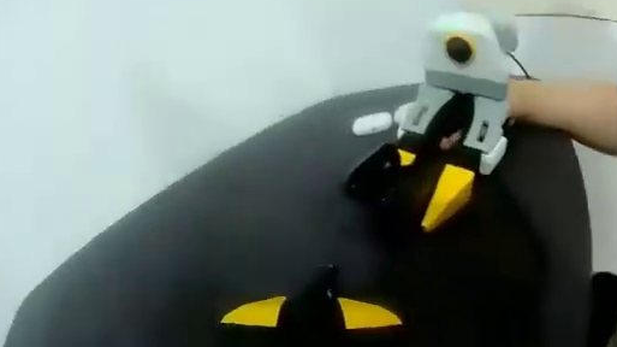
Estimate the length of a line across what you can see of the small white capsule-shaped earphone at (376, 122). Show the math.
Actual span ≈ 6.2 cm
Edge pixels: (351, 129), (392, 118)
Span in pixels = √((392 - 351)² + (129 - 118)²) = 42 px
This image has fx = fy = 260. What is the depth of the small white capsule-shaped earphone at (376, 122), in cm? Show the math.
Distance from the camera = focal length × actual span / span in pixels = 260 × 6.2 / 42 = 38.4 cm
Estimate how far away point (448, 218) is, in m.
0.153
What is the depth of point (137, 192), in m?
0.519
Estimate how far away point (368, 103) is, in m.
0.564
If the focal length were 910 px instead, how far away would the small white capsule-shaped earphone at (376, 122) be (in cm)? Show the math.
Distance from the camera = focal length × actual span / span in pixels = 910 × 6.2 / 42 = 134.3 cm
